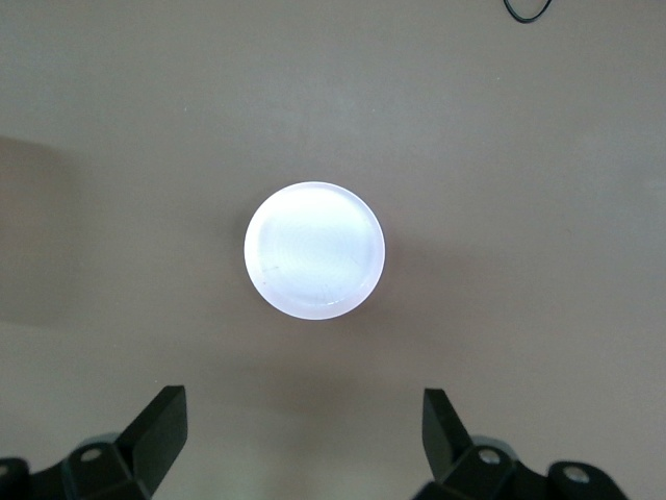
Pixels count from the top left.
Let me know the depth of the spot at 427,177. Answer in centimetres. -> It's roughly 52.5 cm from the lens.
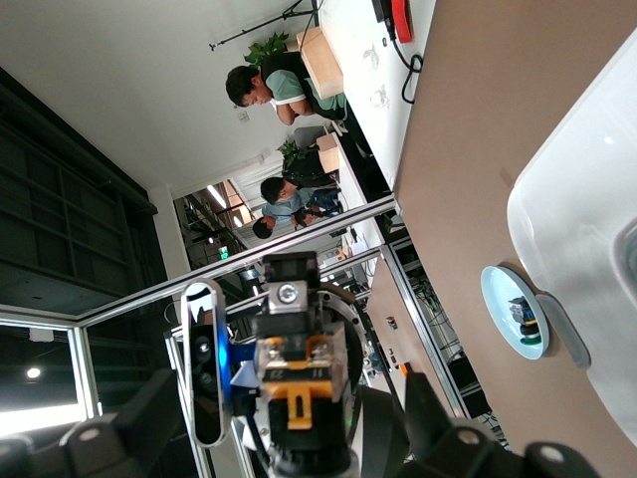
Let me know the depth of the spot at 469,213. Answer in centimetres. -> It's roughly 79.0 cm from the lens.
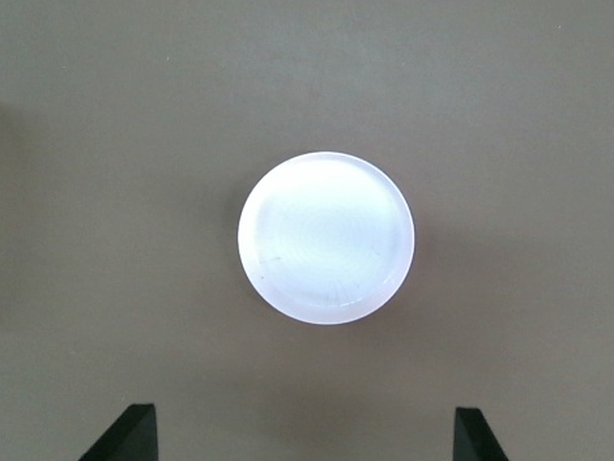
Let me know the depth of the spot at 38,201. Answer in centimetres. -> It's roughly 57.1 cm from the lens.
